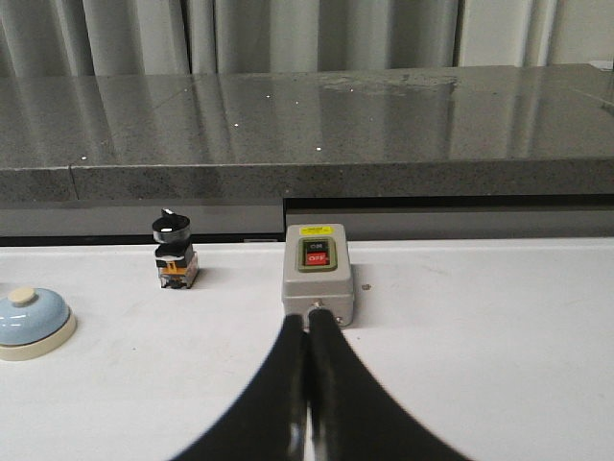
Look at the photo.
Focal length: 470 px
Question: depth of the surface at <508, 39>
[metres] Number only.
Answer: 1.026

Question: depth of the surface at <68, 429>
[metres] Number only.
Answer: 0.315

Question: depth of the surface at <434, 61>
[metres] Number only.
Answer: 1.070

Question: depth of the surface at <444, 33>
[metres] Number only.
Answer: 1.037

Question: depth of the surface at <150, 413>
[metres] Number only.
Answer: 0.326

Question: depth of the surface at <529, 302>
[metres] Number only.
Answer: 0.424

